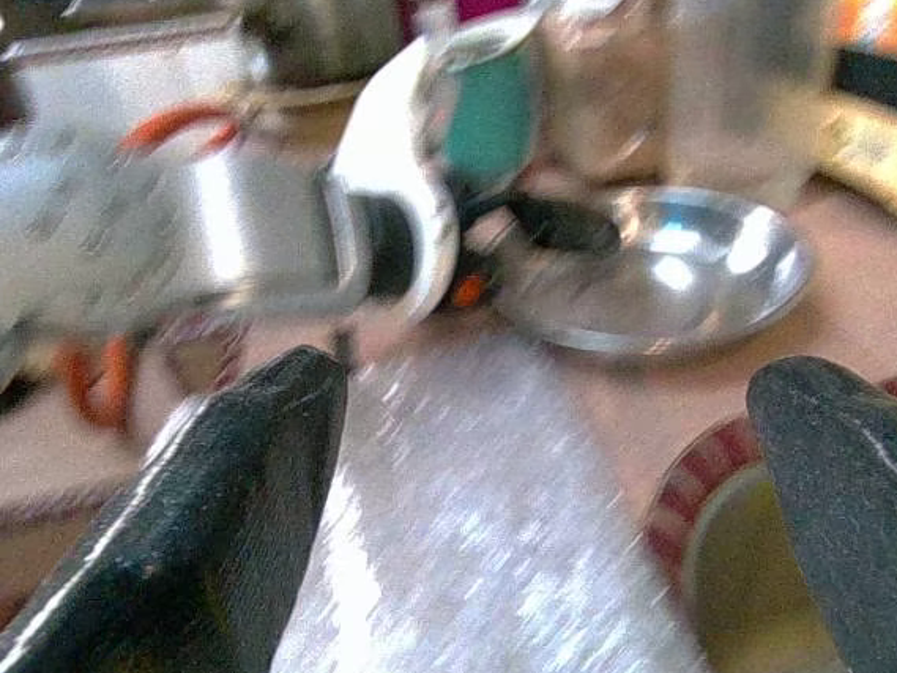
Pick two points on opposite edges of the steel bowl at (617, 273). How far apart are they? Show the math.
Physical size ≈ 14.8 cm
Opposite edges: (502, 273), (811, 273)
Size in the image = 811 − 502 = 309 px
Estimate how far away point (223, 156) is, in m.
0.214
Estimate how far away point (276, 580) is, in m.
0.071
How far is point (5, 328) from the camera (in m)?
0.186
